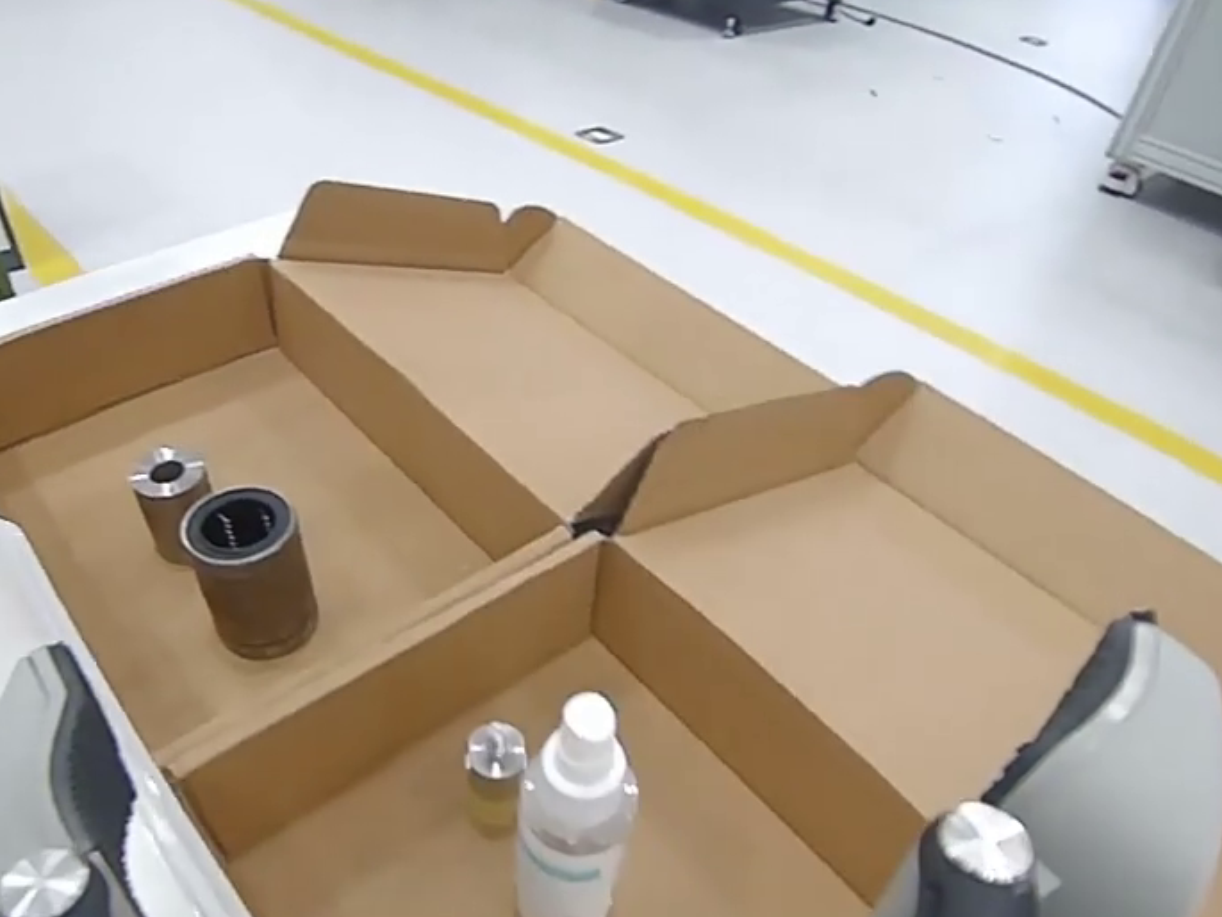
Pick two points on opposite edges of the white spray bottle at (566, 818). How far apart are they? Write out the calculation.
True span ≈ 3.9 cm
Edges: (517, 817), (633, 821)
Span in the image = √((633 - 517)² + (821 - 817)²) = 116 px
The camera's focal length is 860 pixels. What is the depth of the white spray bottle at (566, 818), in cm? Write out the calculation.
Depth = focal length × true span / span in the image = 860 × 3.9 / 116 = 28.9 cm
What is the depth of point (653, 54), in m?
2.766
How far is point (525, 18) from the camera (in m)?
3.008
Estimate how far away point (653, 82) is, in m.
2.591
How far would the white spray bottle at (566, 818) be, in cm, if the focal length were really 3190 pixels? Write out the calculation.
Depth = focal length × true span / span in the image = 3190 × 3.9 / 116 = 107.2 cm
